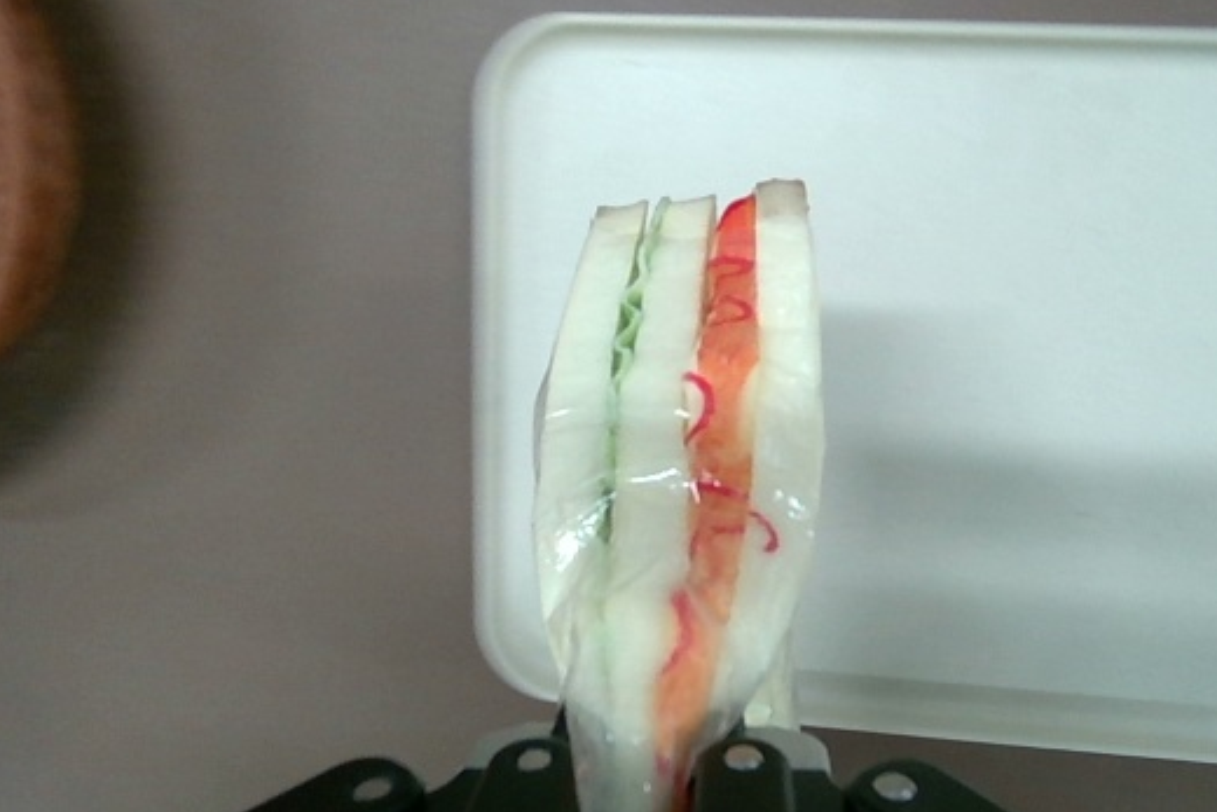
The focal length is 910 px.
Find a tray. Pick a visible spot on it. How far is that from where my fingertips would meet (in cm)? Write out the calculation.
Where the fingertips would meet: at (666, 686), depth ≈ 16.3 cm
Tray: at (1152, 291), depth ≈ 32.7 cm
Forward = object depth − fingertip depth = 32.7 − 16.3 = 16.4 cm
Right of the fingertips ≈ 16.3 cm
Down from the fingertips ≈ -9.0 cm
Straight-line distance = √(forward² + right² + down²) = √(16.4² + 16.3² + (-9.0)²) = 24.8 cm
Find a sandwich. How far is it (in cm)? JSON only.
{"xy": [684, 504], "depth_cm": 13.6}
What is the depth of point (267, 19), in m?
0.347
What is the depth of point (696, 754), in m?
0.122
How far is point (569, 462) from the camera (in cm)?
14.0
